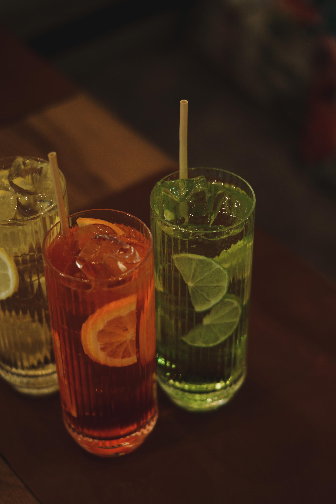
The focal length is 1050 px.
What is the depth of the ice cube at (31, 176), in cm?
66.5
